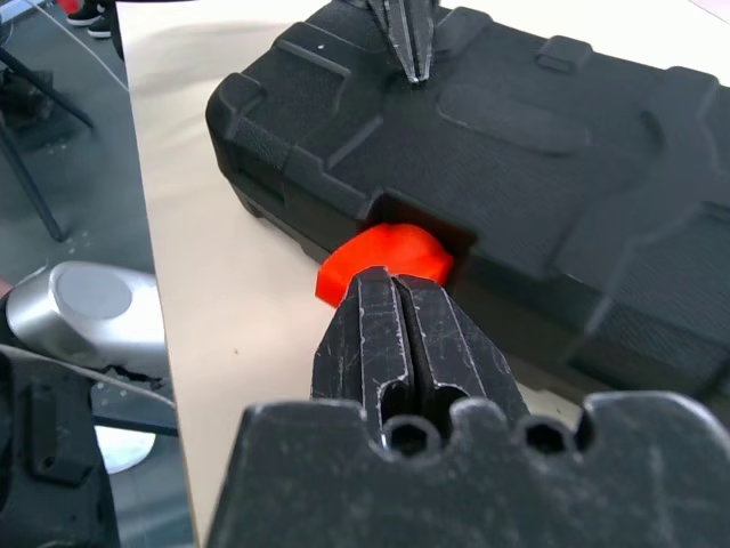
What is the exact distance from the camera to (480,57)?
19.7 cm

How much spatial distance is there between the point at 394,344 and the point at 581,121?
0.484 ft

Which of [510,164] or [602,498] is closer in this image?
[602,498]

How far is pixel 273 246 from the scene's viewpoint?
0.22m

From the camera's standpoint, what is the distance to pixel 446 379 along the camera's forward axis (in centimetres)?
6.2

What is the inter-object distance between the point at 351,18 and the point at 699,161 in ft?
0.53

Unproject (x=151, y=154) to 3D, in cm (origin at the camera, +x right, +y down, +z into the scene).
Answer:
(-12.2, -6.7, 26.3)

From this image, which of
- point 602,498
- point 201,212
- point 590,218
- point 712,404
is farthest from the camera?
point 201,212

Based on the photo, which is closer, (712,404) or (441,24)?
(712,404)

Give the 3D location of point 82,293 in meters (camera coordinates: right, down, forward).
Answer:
(-0.222, 0.020, 0.359)

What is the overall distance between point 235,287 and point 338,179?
79 millimetres

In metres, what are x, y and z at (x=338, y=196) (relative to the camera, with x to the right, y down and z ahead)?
(-0.008, -0.026, 0.161)

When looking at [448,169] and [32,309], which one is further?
[32,309]

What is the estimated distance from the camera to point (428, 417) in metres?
0.06

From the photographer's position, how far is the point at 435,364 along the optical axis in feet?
0.21

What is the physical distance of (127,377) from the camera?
0.37 metres

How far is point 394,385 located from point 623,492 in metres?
0.03

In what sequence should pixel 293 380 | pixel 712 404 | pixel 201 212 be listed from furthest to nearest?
1. pixel 201 212
2. pixel 293 380
3. pixel 712 404

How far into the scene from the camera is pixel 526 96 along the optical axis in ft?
0.60

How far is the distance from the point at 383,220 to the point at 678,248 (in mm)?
93

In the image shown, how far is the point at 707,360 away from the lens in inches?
4.68

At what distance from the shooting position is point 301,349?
0.19 m

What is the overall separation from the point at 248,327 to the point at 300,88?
0.345 feet
